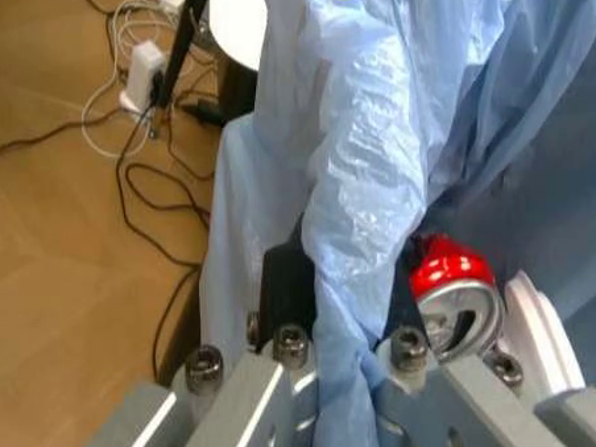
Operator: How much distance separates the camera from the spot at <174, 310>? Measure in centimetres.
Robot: 102.0 cm
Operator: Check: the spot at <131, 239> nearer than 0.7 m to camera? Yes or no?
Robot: no
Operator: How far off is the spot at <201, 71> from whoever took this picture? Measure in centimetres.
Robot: 146.7 cm
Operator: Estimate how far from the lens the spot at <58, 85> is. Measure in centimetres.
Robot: 118.7 cm
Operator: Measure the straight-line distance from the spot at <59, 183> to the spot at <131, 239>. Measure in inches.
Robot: 8.0 in
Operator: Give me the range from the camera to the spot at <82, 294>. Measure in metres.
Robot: 0.942 m
